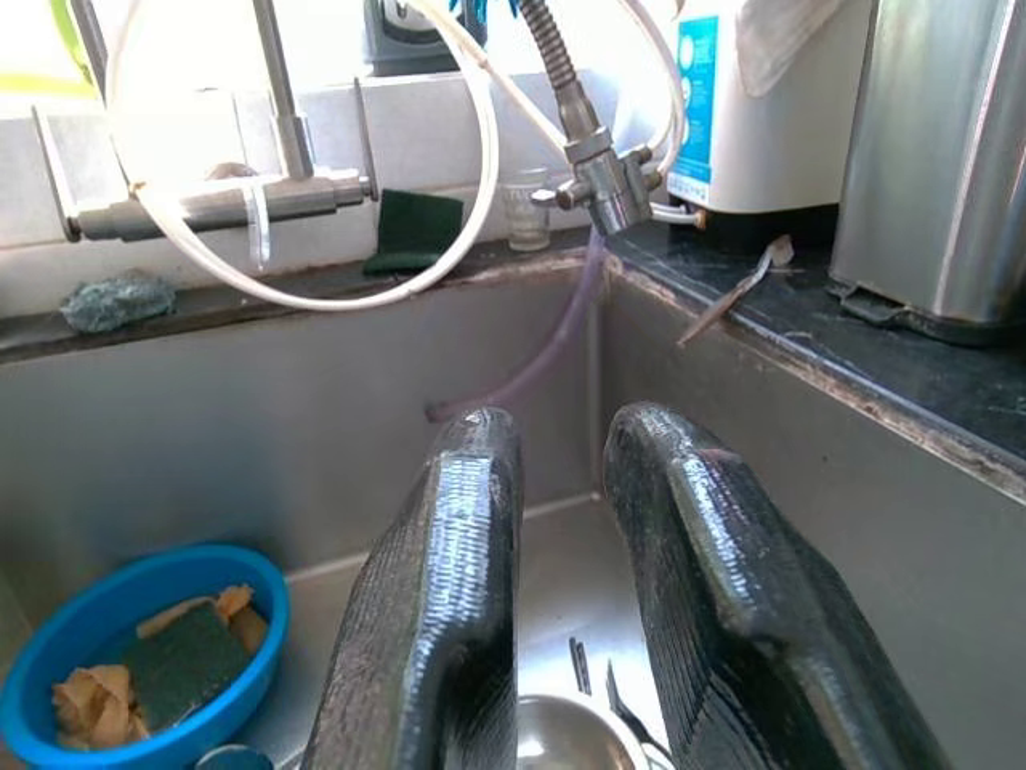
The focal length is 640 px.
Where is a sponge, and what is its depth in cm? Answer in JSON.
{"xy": [186, 664], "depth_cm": 42.6}
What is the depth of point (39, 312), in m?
0.429
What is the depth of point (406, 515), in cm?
7.1
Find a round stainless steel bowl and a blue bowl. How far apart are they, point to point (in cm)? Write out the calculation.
Round stainless steel bowl: pixel (565, 733), depth ≈ 37.4 cm
Blue bowl: pixel (87, 626), depth ≈ 43.6 cm
Offset across the image ≈ 32.6 cm
Depth offset = 43.6 - 37.4 = 6.2 cm
Straight-line distance = √(offset across the image² + depth offset²) = √(32.6² + 6.2²) = 33.2 cm
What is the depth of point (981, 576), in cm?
23.2
